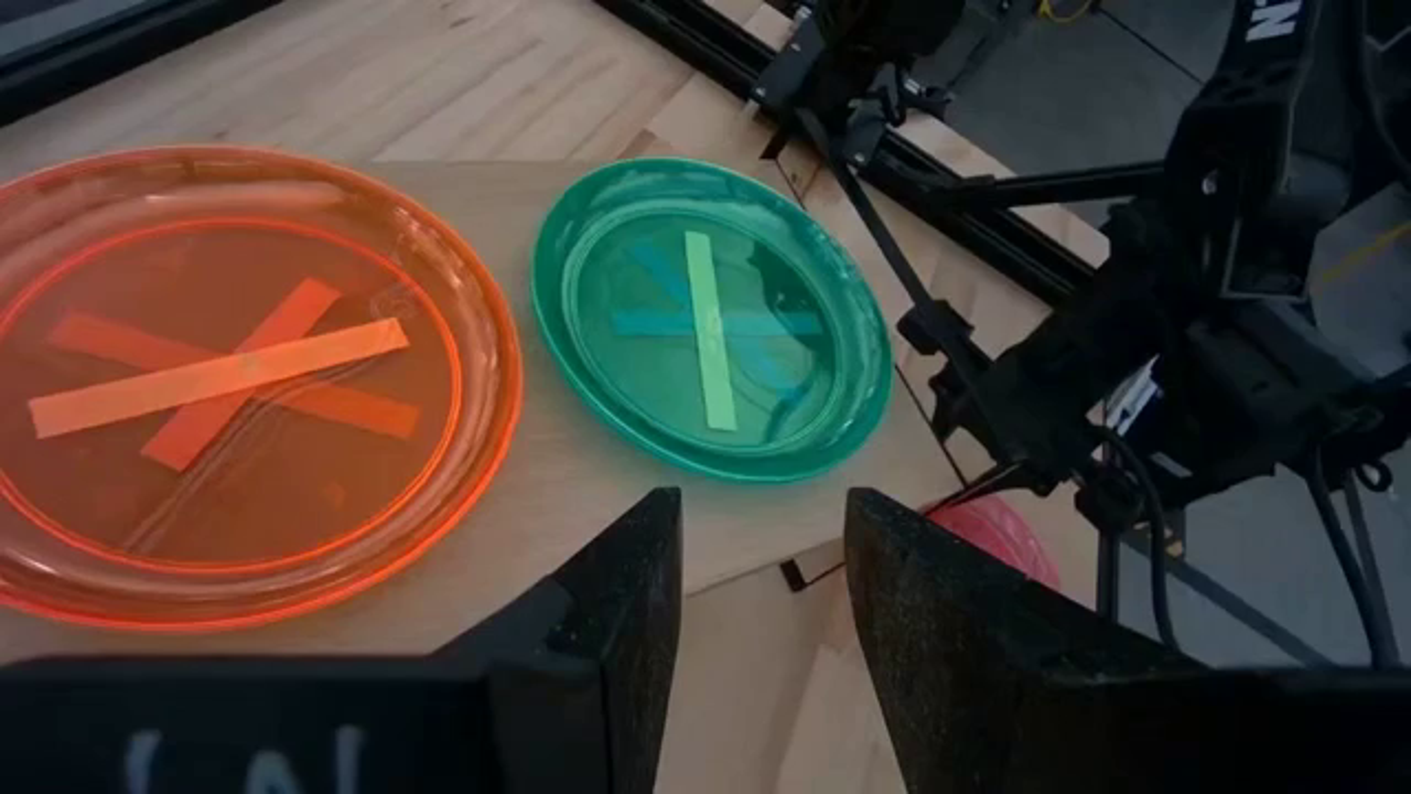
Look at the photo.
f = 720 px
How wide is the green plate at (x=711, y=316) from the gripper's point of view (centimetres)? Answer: about 15.3 cm
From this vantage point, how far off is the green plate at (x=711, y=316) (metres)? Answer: about 0.302 m
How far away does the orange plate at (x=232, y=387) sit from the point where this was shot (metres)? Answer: about 0.209 m
